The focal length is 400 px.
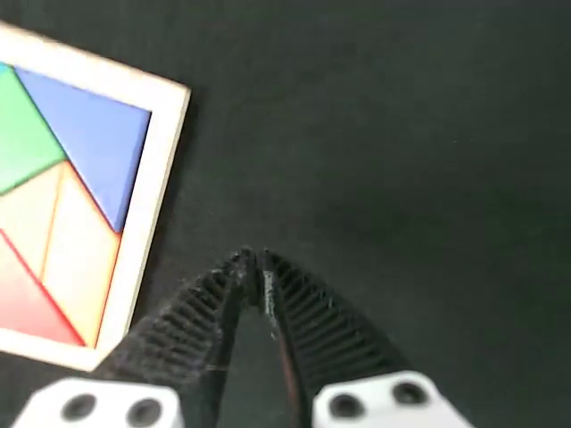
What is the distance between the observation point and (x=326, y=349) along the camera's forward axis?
3.58 inches

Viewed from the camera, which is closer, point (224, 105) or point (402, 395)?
point (402, 395)

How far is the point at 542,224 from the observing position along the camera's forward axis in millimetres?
167

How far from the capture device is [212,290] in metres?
0.11

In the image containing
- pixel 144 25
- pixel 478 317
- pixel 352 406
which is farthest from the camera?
pixel 478 317

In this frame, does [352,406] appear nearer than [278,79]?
Yes

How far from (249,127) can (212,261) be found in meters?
0.05

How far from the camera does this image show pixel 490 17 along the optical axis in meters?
0.15

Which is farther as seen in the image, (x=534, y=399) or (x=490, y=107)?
(x=534, y=399)

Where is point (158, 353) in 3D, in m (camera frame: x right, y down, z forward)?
(-0.027, 0.032, 0.089)

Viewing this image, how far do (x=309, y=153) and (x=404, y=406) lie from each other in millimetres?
98

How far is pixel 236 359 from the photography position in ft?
0.56

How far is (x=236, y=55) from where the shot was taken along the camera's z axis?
145 millimetres

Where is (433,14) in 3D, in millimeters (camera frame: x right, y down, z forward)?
(55, -69, 147)

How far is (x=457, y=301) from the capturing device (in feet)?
0.56

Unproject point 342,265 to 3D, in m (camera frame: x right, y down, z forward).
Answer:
(0.025, 0.024, 0.165)

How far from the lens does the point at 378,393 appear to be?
0.253 feet

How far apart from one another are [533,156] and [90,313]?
18.5 cm

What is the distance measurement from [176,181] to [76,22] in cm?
6.4

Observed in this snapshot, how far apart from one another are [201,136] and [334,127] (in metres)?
0.05

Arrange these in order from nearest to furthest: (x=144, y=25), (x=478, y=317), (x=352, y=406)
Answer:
(x=352, y=406), (x=144, y=25), (x=478, y=317)

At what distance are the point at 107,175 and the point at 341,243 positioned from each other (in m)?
0.09

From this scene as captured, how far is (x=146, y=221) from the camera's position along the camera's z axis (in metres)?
0.15
